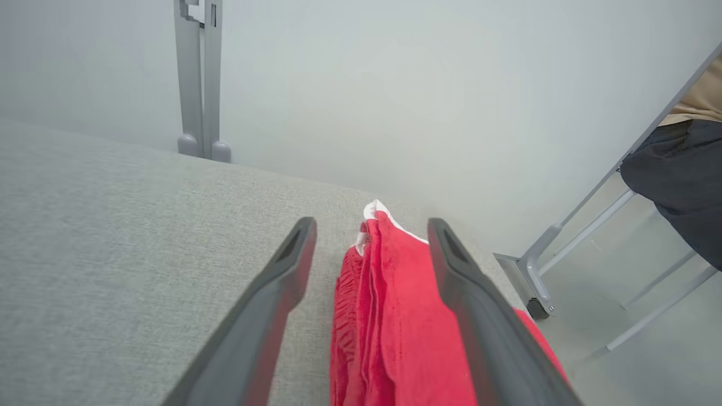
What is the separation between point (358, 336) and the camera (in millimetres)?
149

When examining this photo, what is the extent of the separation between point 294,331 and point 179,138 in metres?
0.58

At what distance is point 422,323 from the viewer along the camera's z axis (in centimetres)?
16.5

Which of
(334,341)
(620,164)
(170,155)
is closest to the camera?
(334,341)

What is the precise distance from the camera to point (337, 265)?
0.880ft

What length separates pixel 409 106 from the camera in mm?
594

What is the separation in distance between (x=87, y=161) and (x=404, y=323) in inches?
13.83

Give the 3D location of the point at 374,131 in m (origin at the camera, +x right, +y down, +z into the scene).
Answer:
(0.035, -0.160, 0.623)

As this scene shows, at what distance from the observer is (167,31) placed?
1.601 feet

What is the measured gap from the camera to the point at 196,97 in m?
0.56

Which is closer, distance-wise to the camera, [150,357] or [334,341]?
[150,357]

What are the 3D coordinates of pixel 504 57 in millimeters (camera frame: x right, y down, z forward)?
(290, -290, 545)

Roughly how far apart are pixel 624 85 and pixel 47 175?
38.11 inches

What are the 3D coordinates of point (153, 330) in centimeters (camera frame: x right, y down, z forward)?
(-13.3, 8.3, 17.6)

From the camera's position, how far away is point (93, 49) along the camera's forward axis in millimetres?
494

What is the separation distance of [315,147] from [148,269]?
47.3cm

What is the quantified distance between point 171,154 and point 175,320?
0.767 feet

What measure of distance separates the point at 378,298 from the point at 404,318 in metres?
0.02

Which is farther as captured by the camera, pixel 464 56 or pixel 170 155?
pixel 464 56

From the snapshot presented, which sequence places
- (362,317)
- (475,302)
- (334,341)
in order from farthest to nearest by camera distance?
(334,341)
(362,317)
(475,302)

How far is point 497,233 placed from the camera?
0.83 metres

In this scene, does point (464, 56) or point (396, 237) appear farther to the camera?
point (464, 56)

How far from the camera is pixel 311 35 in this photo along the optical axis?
19.92 inches
